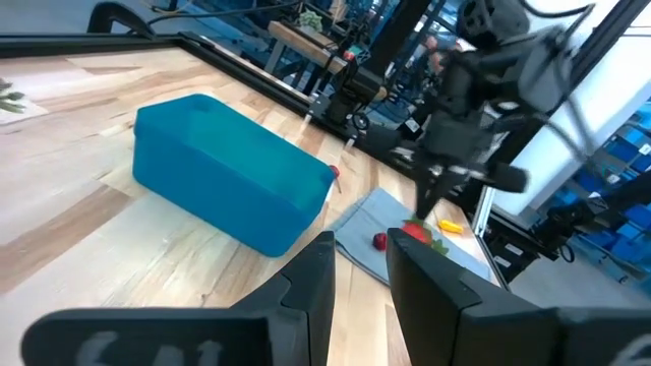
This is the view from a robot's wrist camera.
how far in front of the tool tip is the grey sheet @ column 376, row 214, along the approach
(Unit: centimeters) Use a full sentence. To be level with the grey sheet @ column 376, row 214, the gripper must still advance 36.7cm.
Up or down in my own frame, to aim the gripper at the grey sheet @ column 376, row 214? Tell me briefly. It's down in the gripper's frame.
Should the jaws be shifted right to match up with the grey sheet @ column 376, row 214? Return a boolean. True
